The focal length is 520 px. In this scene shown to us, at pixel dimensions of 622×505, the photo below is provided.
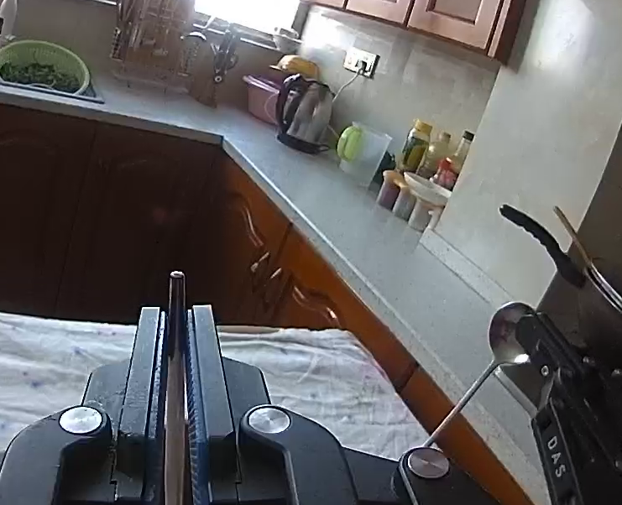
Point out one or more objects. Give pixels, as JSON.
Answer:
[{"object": "thin metal utensil", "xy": [173, 445]}]

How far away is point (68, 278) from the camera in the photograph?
143.1 cm

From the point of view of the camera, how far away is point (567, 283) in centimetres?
96.3

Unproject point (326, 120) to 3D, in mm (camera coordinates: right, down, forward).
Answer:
(56, -416, 1627)

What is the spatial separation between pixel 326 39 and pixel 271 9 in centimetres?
28.3

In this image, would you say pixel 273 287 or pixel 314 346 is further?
pixel 273 287

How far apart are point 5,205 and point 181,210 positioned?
513mm

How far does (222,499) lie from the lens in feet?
0.231

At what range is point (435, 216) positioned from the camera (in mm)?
1265

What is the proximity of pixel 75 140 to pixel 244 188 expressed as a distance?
1.528ft

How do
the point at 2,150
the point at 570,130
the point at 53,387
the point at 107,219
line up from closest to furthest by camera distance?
the point at 53,387 < the point at 570,130 < the point at 2,150 < the point at 107,219

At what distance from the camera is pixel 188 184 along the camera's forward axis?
145.3 cm

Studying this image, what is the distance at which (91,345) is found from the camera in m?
0.552

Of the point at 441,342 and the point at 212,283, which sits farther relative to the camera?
the point at 212,283

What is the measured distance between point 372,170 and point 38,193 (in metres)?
0.952

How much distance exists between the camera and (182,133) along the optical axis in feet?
4.492

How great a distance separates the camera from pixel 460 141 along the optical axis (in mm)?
1417

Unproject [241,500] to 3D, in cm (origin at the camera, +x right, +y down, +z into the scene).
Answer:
(-0.8, 3.7, 7.1)
